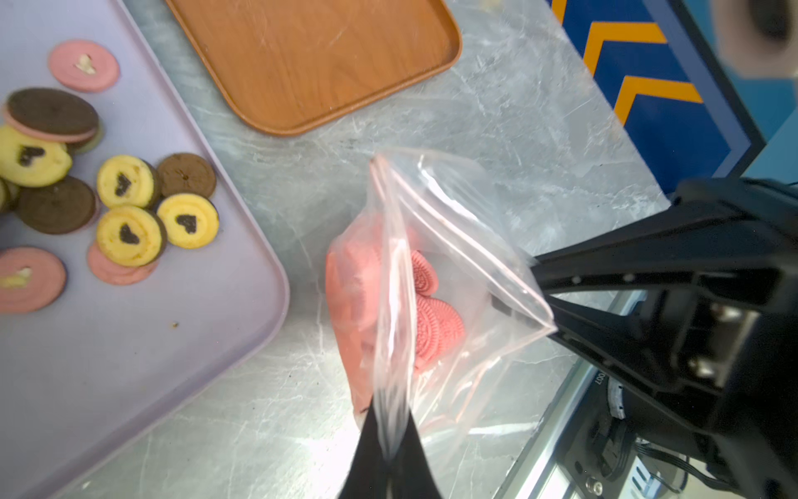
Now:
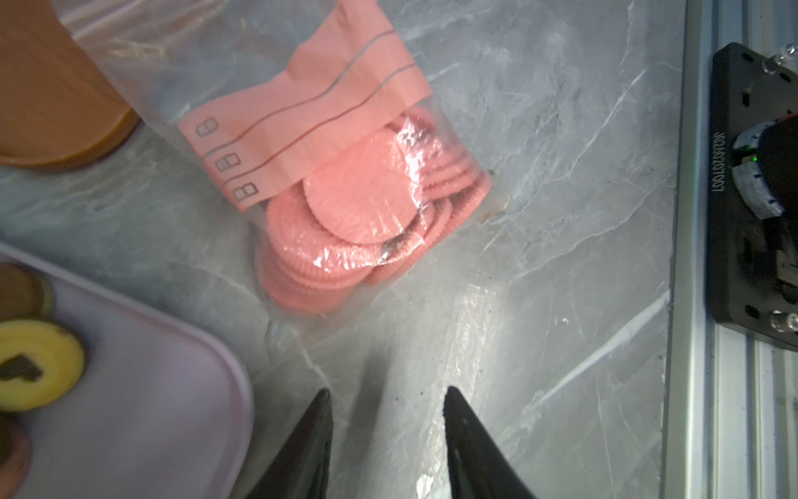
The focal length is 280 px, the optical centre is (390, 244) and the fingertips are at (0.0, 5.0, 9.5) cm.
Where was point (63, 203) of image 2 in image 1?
[243, 146]
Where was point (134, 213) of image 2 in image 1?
[275, 175]
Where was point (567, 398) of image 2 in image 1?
[448, 443]
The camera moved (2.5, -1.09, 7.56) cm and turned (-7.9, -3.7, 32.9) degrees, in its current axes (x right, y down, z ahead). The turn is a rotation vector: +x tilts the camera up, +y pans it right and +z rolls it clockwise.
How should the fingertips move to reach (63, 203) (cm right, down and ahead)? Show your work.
Match in image 1: (243, 146)
Lens distortion: small
With the camera's turn undone = (243, 146) rotated by (7.9, 3.7, -32.9) degrees = (220, 200)
Disparity in x = 220 - 63 = 157 px
Pixels from centre = 220 - 390 = -170 px
Depth = (focal length × move right - pixels from centre × move ahead) / disparity = (280 × 2.5 - (-170) × 7.56) / 157 = (700 - (-1285.2)) / 157 = 1985.2 / 157 = 12.6 cm
Right of the camera ≈ -14.8 cm
Down from the camera ≈ -1.7 cm
Offset = (right, down, depth) - fingertips = (-14.8, -1.7, 12.6) - (0.0, 5.0, 9.5) = (-14.8, -6.7, 3.1) cm
Between the fingers? no
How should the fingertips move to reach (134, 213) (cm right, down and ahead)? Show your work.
Match in image 1: (275, 175)
Lens distortion: small
With the camera's turn undone = (275, 175) rotated by (7.9, 3.7, -32.9) degrees = (263, 207)
Disparity in x = 263 - 134 = 129 px
Pixels from centre = 263 - 390 = -127 px
Depth = (focal length × move right - pixels from centre × move ahead) / disparity = (280 × 2.5 - (-127) × 7.56) / 129 = (700 - (-960.12)) / 129 = 1660.12 / 129 = 12.9 cm
Right of the camera = (x - centre x) × depth / focal length = (134 - 390) × 12.9 / 280 = -11.8 cm
Down from the camera = (y - centre y) × depth / focal length = (213 - 244) × 12.9 / 280 = -1.4 cm
Offset = (right, down, depth) - fingertips = (-11.8, -1.4, 12.9) - (0.0, 5.0, 9.5) = (-11.8, -6.4, 3.4) cm
Between the fingers? no
